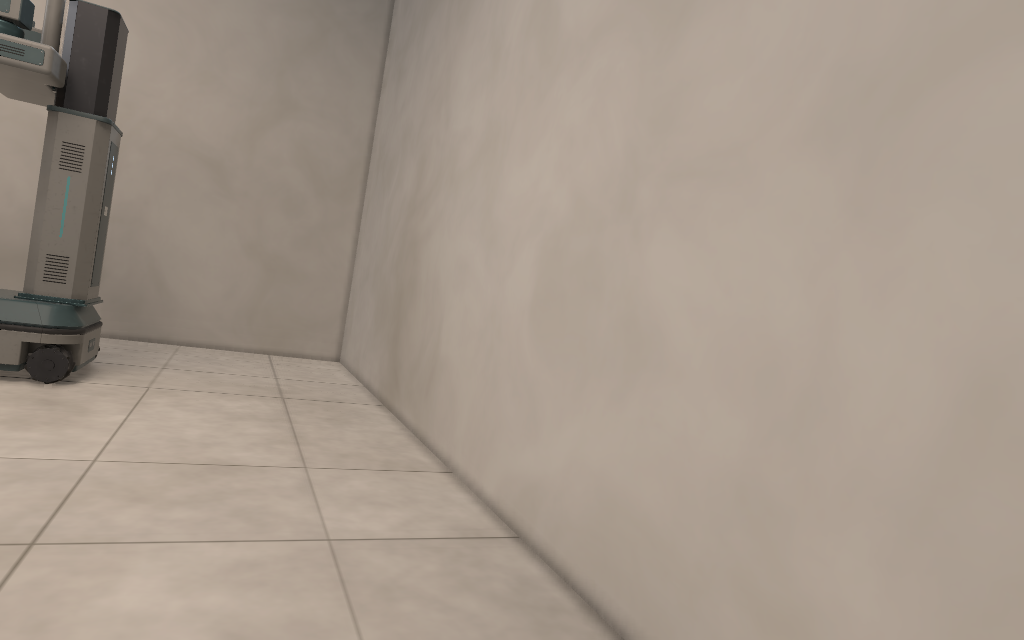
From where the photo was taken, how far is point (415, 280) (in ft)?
7.72

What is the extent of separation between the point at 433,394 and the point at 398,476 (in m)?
0.41

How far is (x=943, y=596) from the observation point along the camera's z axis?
0.55m

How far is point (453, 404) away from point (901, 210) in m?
1.33

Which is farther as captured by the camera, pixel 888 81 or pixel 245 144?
pixel 245 144

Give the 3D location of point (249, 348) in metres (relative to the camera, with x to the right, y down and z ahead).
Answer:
(-1.490, 0.162, 3.462)

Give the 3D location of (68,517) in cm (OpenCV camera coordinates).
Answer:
(-77.5, 34.5, 106.6)

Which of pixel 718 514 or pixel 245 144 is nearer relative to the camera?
pixel 718 514

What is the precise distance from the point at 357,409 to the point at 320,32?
232.8cm

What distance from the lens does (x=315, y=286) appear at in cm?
358.0

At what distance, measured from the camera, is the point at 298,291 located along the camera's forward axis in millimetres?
3544

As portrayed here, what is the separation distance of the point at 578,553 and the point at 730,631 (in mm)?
365

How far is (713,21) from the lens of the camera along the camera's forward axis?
3.133ft

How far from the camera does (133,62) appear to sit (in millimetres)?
3129

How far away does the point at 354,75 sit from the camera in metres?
3.57

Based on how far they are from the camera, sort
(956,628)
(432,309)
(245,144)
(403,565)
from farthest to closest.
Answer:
(245,144), (432,309), (403,565), (956,628)

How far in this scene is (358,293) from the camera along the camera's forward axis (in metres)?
3.41

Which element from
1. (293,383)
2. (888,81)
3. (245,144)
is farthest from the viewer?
(245,144)

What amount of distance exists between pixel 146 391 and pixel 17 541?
4.146 ft

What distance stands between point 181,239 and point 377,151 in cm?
115.7

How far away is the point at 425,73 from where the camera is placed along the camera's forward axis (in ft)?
8.75

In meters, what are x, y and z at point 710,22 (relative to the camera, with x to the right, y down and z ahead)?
(0.313, -0.469, 0.961)

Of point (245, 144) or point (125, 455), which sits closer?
point (125, 455)
